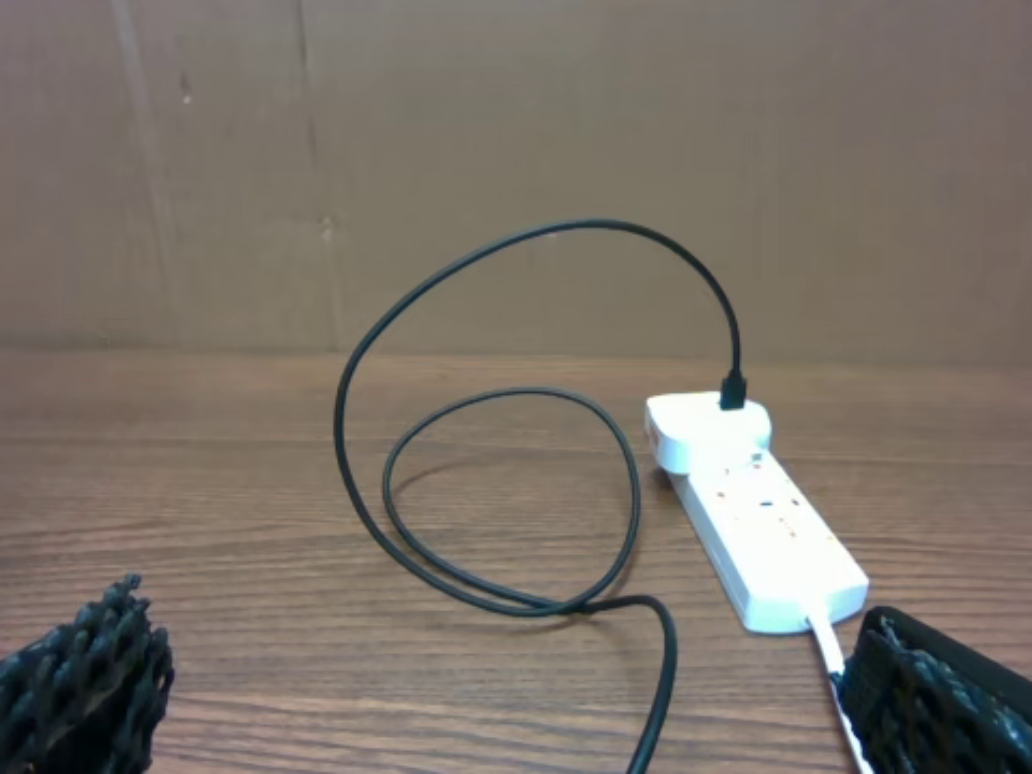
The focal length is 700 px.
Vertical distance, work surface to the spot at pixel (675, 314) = 4 cm.
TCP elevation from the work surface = 18 cm.
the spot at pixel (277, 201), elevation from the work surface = 13 cm.
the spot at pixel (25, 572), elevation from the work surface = 0 cm.
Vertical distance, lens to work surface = 26 cm.
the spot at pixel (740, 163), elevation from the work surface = 17 cm.
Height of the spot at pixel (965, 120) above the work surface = 20 cm.
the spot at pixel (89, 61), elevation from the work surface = 24 cm.
